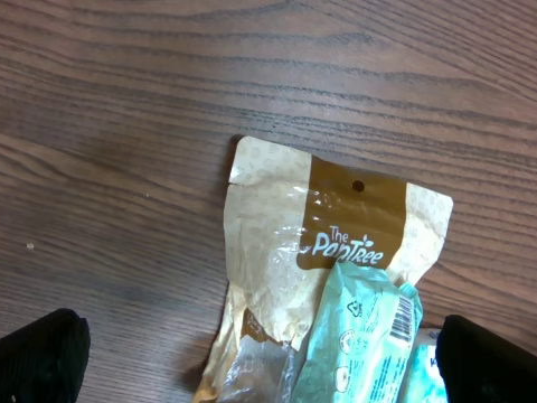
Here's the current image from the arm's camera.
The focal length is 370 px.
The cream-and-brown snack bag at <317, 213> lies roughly 4 inches from the fingertips.
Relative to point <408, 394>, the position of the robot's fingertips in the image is higher.
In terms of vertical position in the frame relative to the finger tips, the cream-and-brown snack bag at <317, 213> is further up.
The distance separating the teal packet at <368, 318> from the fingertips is 5 inches.
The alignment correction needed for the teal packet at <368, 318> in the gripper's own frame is 2 inches right and 3 inches down.
